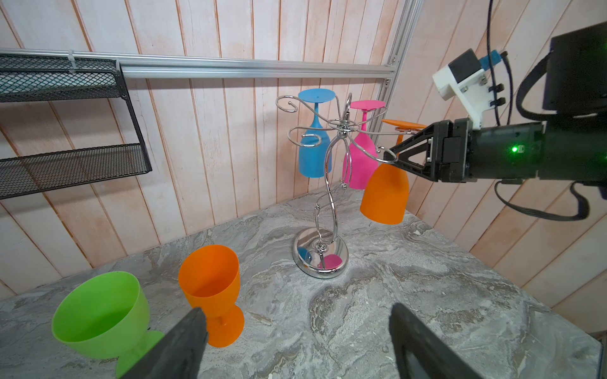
Prompt: A curtain drawn sideways across the camera's view hides the orange goblet at (x=209, y=271) sooner than the green goblet at (x=102, y=316). Was it drawn from the right or left?
a) left b) right
Response: b

Prompt: Splitting the image with a vertical line between the orange goblet at (x=209, y=271) and the green goblet at (x=102, y=316), is the orange goblet at (x=209, y=271) in the right or left part?
a) right b) left
Response: a

